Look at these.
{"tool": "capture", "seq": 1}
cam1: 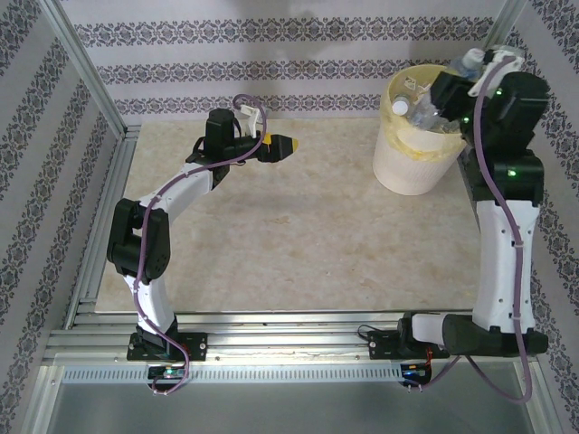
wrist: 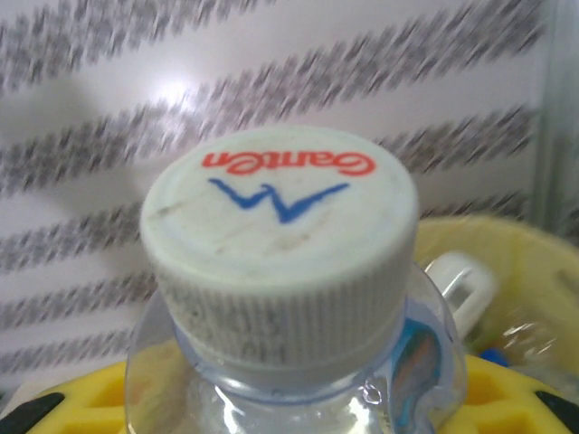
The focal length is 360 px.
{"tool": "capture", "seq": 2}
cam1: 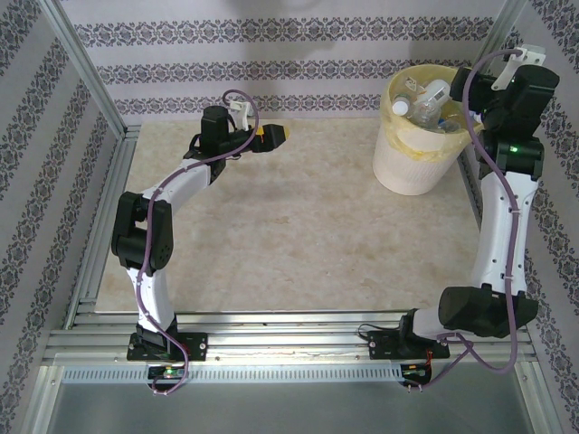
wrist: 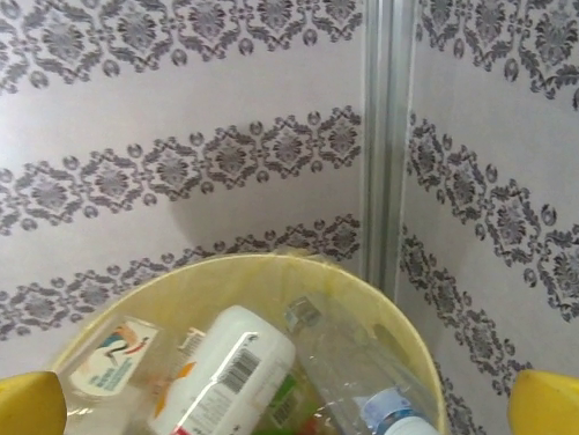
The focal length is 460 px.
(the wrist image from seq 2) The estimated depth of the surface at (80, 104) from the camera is 40.0 centimeters.
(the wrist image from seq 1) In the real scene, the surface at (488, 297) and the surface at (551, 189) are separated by 25.8 centimeters, point to point.
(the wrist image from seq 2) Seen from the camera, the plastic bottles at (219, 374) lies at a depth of 30.3 centimeters.
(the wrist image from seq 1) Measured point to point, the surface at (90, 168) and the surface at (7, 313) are 42.1 centimeters apart.
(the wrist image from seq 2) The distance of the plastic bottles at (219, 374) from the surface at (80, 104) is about 26.6 centimeters.
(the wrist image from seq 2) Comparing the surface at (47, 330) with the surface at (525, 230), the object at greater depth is the surface at (47, 330).
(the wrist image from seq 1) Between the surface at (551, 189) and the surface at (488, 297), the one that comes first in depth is the surface at (488, 297).
